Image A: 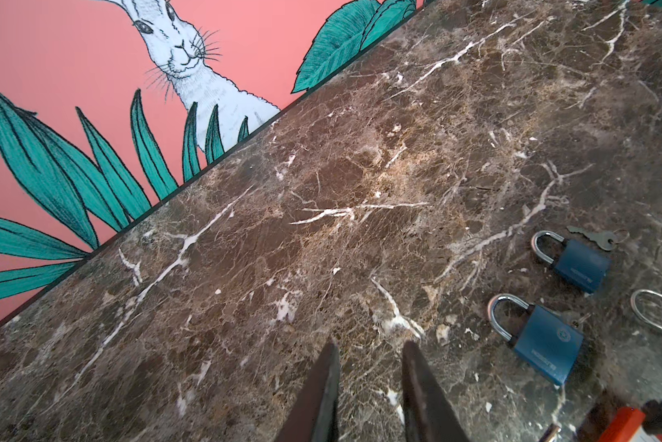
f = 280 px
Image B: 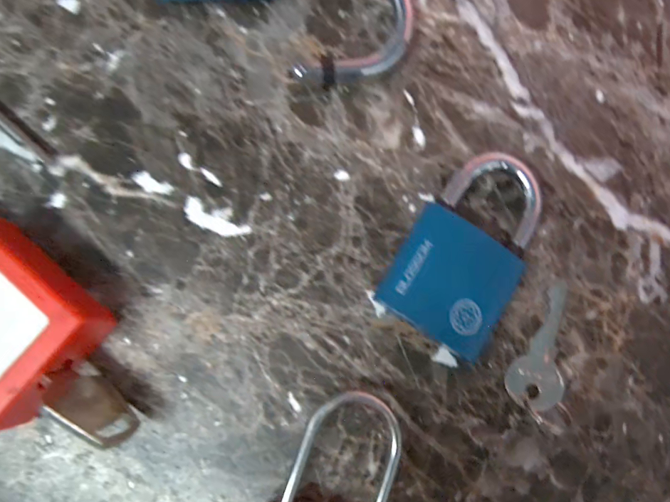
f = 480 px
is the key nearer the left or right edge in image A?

Right

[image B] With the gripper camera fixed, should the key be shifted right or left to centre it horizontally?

Left

